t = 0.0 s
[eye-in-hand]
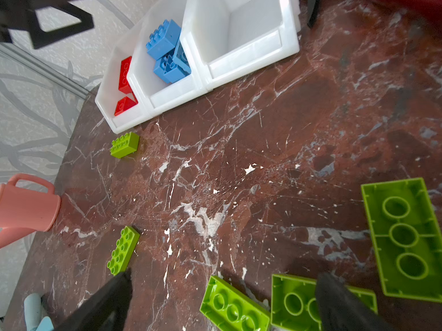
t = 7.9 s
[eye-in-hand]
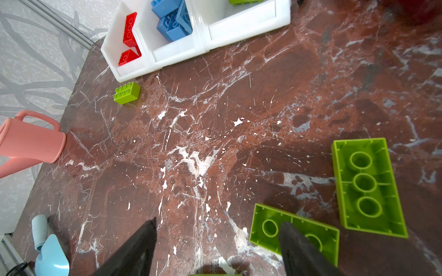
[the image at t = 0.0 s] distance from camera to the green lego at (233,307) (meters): 0.17
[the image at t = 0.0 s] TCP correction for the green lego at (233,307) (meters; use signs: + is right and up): (0.01, -0.09)
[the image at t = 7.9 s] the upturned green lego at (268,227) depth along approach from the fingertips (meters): 0.03
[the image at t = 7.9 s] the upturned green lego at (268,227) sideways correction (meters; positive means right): 0.05
